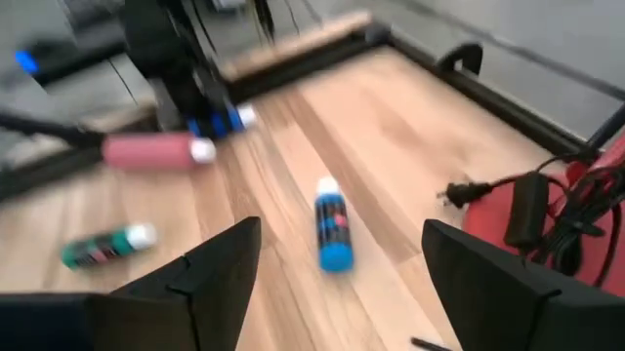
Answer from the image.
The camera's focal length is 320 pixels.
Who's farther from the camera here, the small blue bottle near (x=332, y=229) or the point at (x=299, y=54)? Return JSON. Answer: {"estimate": "point at (x=299, y=54)"}
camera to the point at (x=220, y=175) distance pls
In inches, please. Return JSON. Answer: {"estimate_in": 17.5}
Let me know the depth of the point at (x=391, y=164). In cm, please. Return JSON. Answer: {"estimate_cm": 39.6}
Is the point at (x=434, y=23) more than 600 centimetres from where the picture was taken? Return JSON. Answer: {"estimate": false}
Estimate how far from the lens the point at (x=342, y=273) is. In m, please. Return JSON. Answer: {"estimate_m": 0.313}
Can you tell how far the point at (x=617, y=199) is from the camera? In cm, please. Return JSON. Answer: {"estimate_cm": 21.1}
